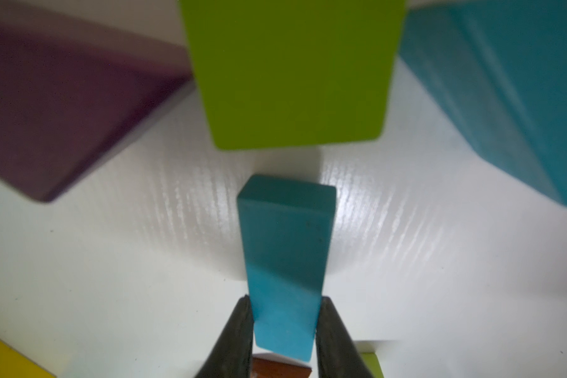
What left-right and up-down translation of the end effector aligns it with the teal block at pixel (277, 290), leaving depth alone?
Left by 0.3cm / up by 2.0cm.
